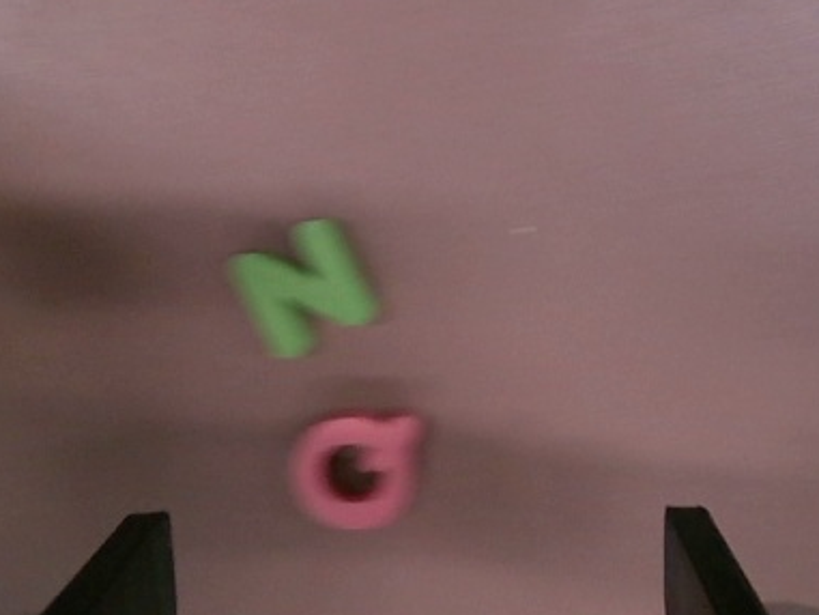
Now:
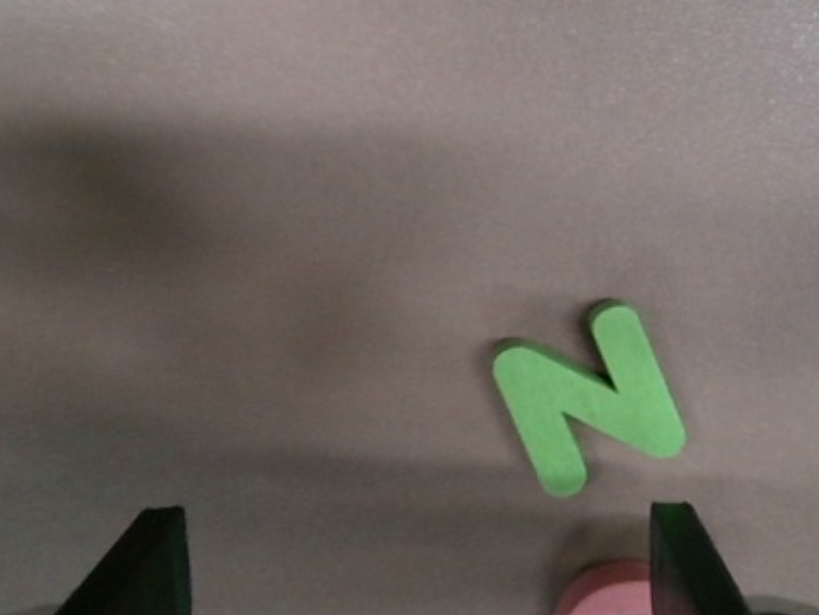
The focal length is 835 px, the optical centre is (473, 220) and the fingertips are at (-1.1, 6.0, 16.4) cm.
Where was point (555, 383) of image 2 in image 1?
[277, 276]
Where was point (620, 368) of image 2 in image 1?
[320, 261]
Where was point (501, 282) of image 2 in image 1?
[239, 209]
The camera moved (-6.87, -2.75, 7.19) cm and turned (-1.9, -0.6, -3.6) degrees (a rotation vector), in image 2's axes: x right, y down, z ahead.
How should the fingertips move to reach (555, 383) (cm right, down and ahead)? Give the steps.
Match in image 1: (277, 276)
Lens distortion: small
Corrected for the turn = (277, 276) rotated by (1.9, 0.6, 3.6) degrees = (284, 236)
Shift in x = 284 - 555 = -271 px
Pixels from centre = 284 - 473 = -189 px
Depth = (focal length * move right - pixels from centre * move ahead) / shift = (835 * (-6.87) - (-189) * 7.19) / (-271) = (-5736.45 - (-1358.91)) / (-271) = -4377.54 / (-271) = 16.2 cm
Right of the camera = (x - centre x) * depth / focal length = (555 - 473) * 16.2 / 835 = 1.6 cm
Down from the camera = (y - centre y) * depth / focal length = (383 - 220) * 16.2 / 835 = 3.2 cm
From the fingertips = (right, down, depth) - fingertips = (1.6, 3.2, 16.2) - (-1.1, 6.0, 16.4) = (2.7, -2.8, -0.2) cm
Would closing now pinch that exact spot? no
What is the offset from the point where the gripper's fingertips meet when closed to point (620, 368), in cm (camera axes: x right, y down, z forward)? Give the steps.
Match in image 1: (320, 261)
Lens distortion: small
Corrected for the turn = (320, 261) rotated by (1.9, 0.6, 3.6) degrees = (328, 224)
Shift in x = 328 - 620 = -292 px
Pixels from centre = 328 - 473 = -145 px
Depth = (focal length * move right - pixels from centre * move ahead) / shift = (835 * (-6.87) - (-145) * 7.19) / (-292) = (-5736.45 - (-1042.55)) / (-292) = -4693.9 / (-292) = 16.1 cm
Right of the camera = (x - centre x) * depth / focal length = (620 - 473) * 16.1 / 835 = 2.8 cm
Down from the camera = (y - centre y) * depth / focal length = (368 - 220) * 16.1 / 835 = 2.9 cm
From the fingertips = (right, down, depth) - fingertips = (2.8, 2.9, 16.1) - (-1.1, 6.0, 16.4) = (3.9, -3.1, -0.3) cm
Would closing now pinch that exact spot? no
